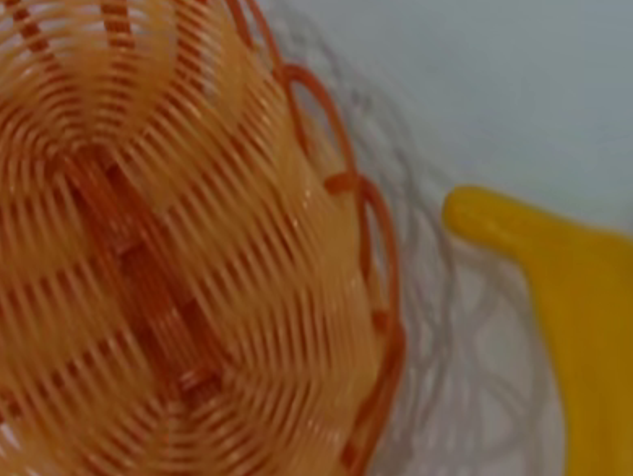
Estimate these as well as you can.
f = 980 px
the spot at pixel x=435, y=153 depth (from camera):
26 cm
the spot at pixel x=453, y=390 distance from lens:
24 cm
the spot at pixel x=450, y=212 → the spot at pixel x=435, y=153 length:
3 cm
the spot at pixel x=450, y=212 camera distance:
24 cm
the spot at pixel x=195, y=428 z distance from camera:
24 cm
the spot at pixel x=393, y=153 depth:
27 cm
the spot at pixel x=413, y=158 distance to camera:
27 cm
